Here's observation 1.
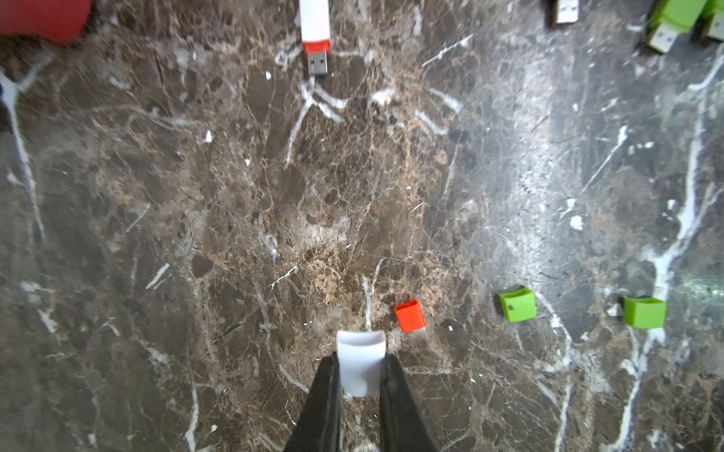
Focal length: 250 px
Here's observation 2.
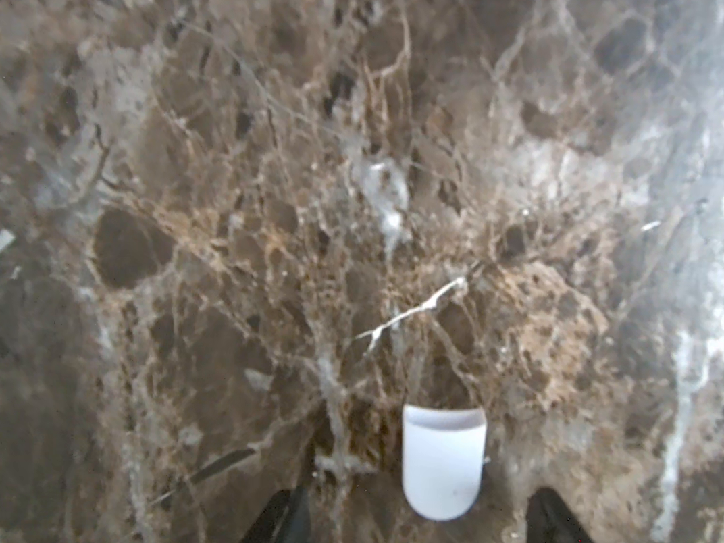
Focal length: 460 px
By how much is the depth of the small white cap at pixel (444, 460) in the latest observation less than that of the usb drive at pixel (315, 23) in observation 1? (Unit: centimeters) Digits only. 6.0
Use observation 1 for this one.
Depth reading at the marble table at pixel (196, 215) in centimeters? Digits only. 18.2
